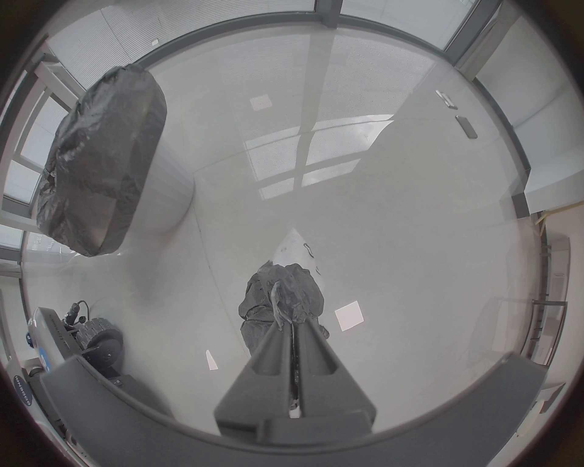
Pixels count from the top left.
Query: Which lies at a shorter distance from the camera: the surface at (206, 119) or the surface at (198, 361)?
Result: The surface at (198, 361) is in front.
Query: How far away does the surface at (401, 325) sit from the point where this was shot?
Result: 11.0 inches.
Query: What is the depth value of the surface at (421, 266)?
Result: Close to 11.8 inches.
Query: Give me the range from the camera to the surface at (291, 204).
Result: It's roughly 12.0 inches from the lens.
